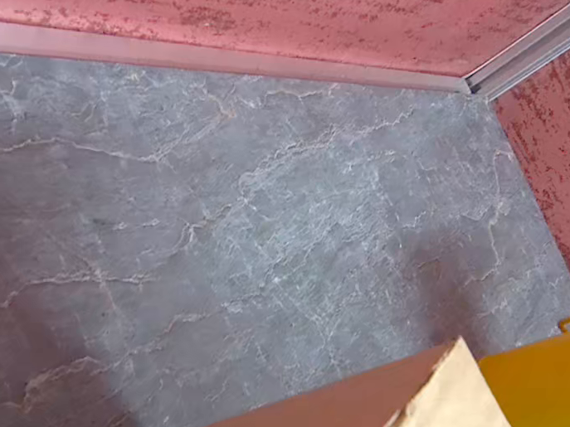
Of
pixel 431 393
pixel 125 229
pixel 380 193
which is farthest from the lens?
pixel 380 193

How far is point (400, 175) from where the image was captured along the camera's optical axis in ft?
1.68

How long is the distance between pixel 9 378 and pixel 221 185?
176 mm

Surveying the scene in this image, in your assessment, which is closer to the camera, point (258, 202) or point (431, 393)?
point (431, 393)

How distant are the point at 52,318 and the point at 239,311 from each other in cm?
11.3

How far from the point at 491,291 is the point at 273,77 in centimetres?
26.9

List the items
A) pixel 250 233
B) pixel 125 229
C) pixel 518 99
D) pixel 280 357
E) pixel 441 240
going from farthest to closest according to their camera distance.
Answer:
pixel 518 99, pixel 441 240, pixel 250 233, pixel 280 357, pixel 125 229

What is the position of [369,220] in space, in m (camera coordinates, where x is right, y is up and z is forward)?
(0.062, -0.007, 0.452)

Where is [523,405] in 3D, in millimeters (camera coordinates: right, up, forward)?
(154, -120, 389)

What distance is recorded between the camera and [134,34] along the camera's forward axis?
0.38m

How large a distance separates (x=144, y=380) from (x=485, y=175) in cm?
46.7

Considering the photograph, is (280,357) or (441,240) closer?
(280,357)

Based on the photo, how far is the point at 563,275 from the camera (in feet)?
2.14

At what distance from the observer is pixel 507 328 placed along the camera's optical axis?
52.8 cm

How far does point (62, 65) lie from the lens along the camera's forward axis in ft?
1.02

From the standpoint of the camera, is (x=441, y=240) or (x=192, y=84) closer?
(x=192, y=84)

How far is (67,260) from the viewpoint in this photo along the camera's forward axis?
262mm

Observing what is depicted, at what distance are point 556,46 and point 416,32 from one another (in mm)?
225

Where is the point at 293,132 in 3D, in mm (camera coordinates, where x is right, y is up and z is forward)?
(3, 55, 432)

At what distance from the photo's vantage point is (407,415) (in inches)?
4.74

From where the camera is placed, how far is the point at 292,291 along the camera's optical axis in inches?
14.25

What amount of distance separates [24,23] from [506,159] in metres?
0.53

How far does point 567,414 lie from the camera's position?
370 millimetres
